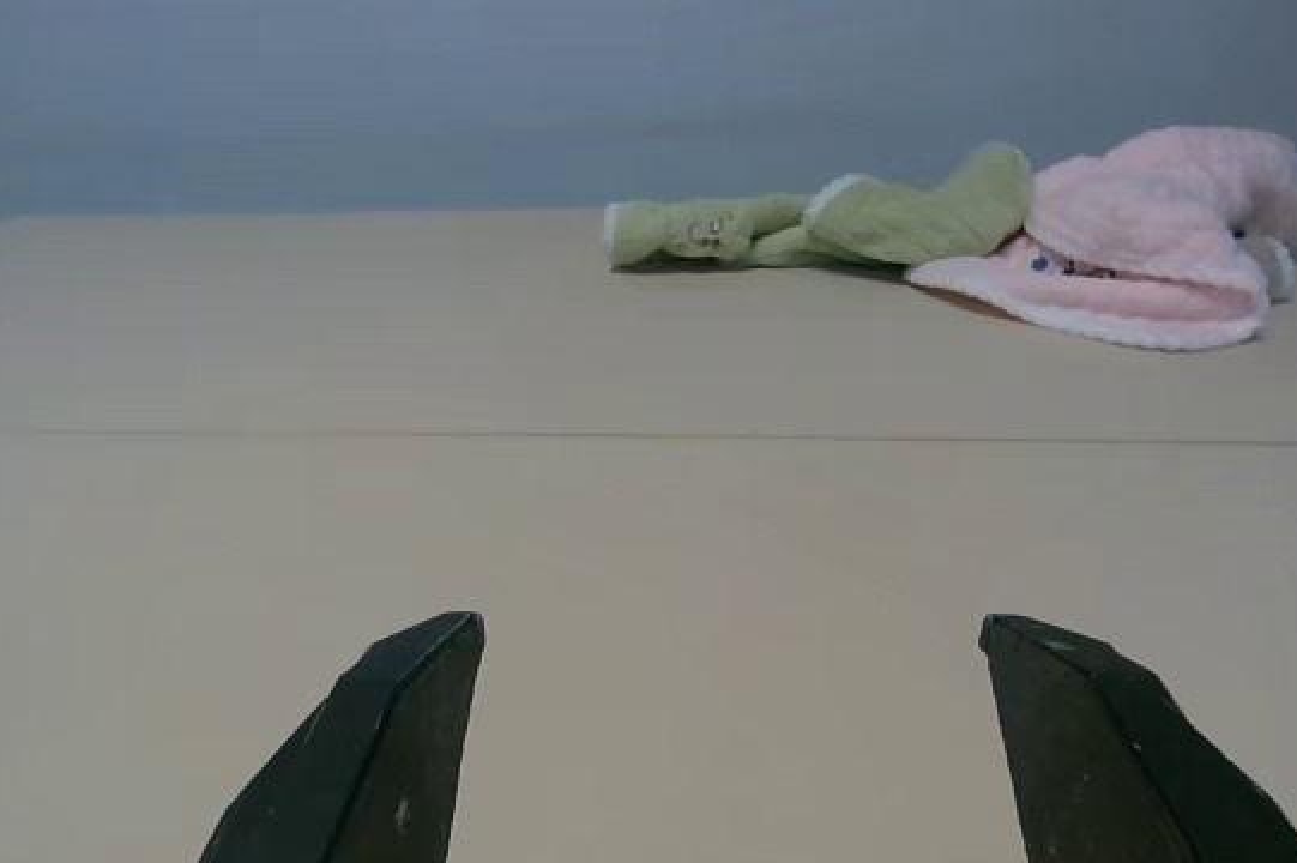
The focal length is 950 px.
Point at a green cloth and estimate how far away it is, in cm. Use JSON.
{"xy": [869, 221], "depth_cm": 62.2}
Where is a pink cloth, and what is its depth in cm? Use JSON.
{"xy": [1130, 257], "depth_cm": 53.2}
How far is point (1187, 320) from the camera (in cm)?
52.1
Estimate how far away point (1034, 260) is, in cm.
59.6
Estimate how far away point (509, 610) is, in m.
0.308
